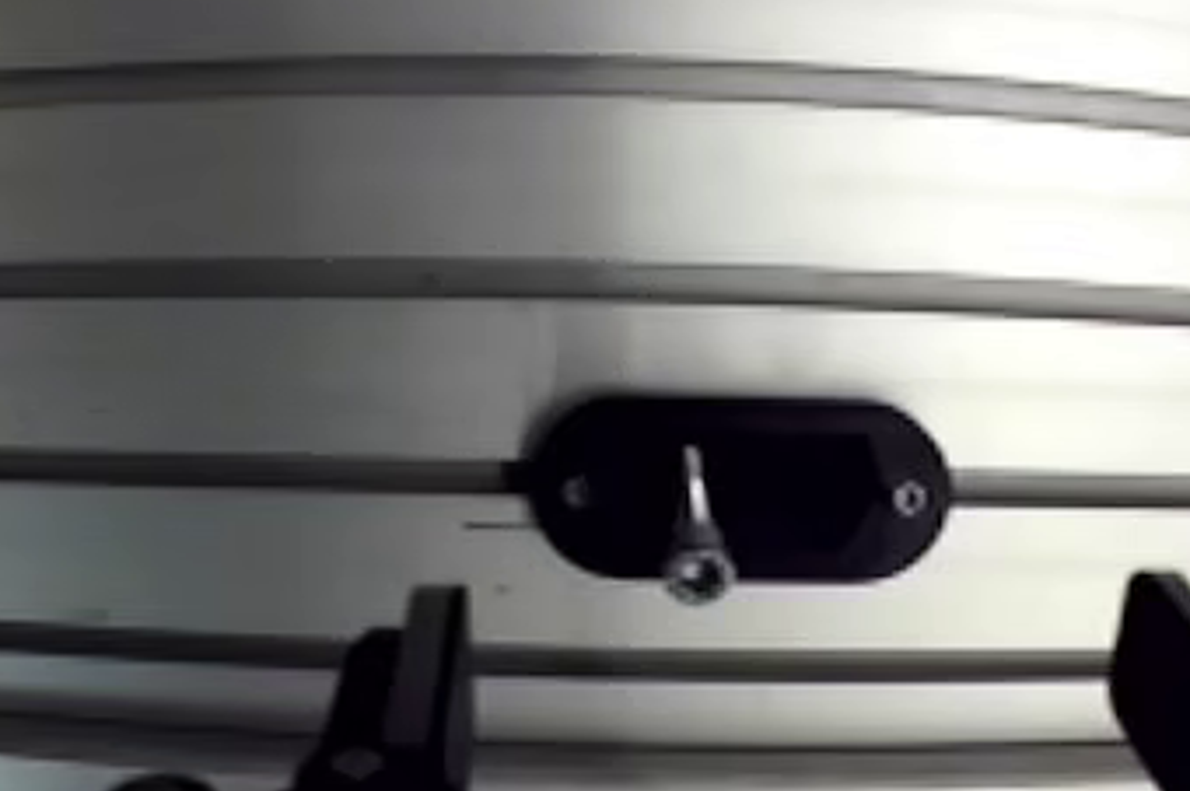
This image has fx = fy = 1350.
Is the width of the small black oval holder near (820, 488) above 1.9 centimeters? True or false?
True.
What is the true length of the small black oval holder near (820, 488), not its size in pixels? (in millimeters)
107 millimeters.
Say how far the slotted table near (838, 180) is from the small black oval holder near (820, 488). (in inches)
2.9 inches.
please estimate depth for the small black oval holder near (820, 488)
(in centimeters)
31.7 centimeters.
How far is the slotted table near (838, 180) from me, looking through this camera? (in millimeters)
317 millimeters.
